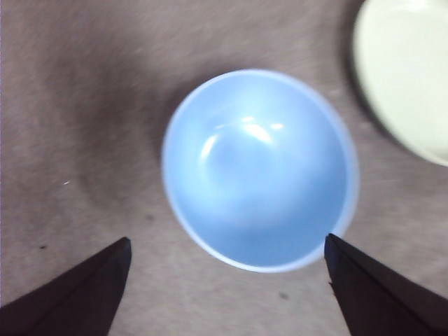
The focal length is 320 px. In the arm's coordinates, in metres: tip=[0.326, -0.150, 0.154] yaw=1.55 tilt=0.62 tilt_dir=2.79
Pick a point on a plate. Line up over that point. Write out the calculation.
Plate: at (406, 77)
Where the gripper would land: (203, 242)
Error right in the picture ≈ 0.214 m
Error up in the picture ≈ 0.163 m
Picture right, in the arm's axes = (cos(yaw), sin(yaw)) = (cos(1.55), sin(1.55)) = (0.021, 1.000)
Picture up, in the arm's axes = (-sin(yaw), cos(yaw)) = (-1.000, 0.021)
Move = error right · picture right + error up · picture up = 0.214 · (0.021, 1.000) + 0.163 · (-1.000, 0.021) = (-0.159, 0.217) m
New position = tip + move = (0.326, -0.150) + (-0.159, 0.217) = (0.167, 0.067) m
Distance to move = √((-0.159)² + 0.217²) = 0.269 m
Already lined up (within 0.02 m)? 0.269 ≥ 0.02, so no
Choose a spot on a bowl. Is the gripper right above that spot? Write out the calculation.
Bowl: at (260, 169)
Where the gripper would land: (203, 242)
Error right in the picture ≈ 0.055 m
Error up in the picture ≈ 0.059 m
Picture right, in the arm's axes = (cos(yaw), sin(yaw)) = (cos(1.55), sin(1.55)) = (0.021, 1.000)
Picture up, in the arm's axes = (-sin(yaw), cos(yaw)) = (-1.000, 0.021)
Move = error right · picture right + error up · picture up = 0.055 · (0.021, 1.000) + 0.059 · (-1.000, 0.021) = (-0.058, 0.056) m
New position = tip + move = (0.326, -0.150) + (-0.058, 0.056) = (0.268, -0.094) m
Distance to move = √((-0.058)² + 0.056²) = 0.081 m
Lined up (within 0.02 m)? 0.081 ≥ 0.02, so no
